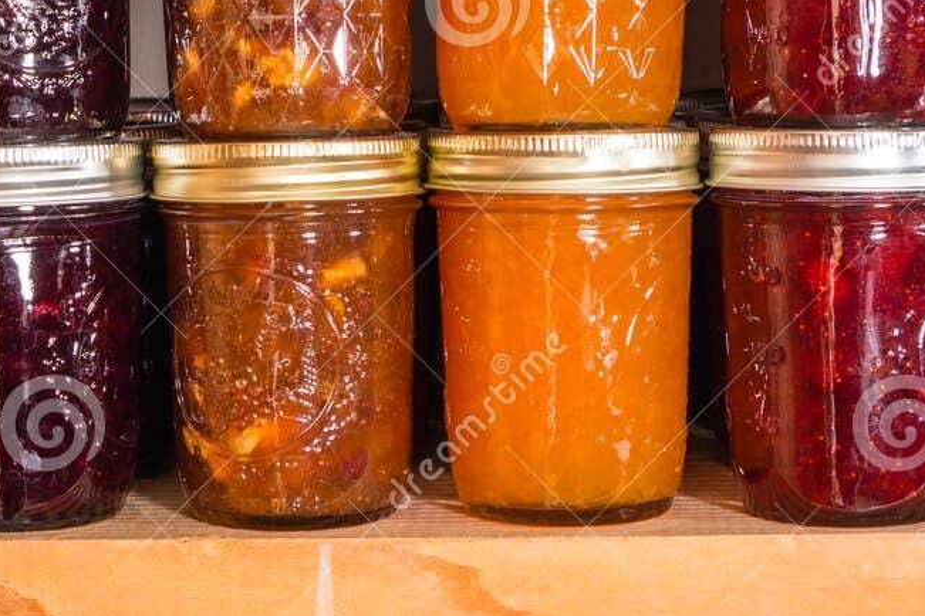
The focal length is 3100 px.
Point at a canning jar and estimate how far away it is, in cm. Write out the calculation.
Position in the image: (848, 318)
Edges: (848, 132), (853, 517)
Apparent size = √((853 - 848)² + (517 - 132)²) = 385 px
Actual size ≈ 9.8 cm
Depth = focal length · actual size / apparent size = 3100 · 9.8 / 385 = 78.9 cm
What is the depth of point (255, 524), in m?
0.798
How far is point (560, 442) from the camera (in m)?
0.792
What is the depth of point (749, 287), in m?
0.799
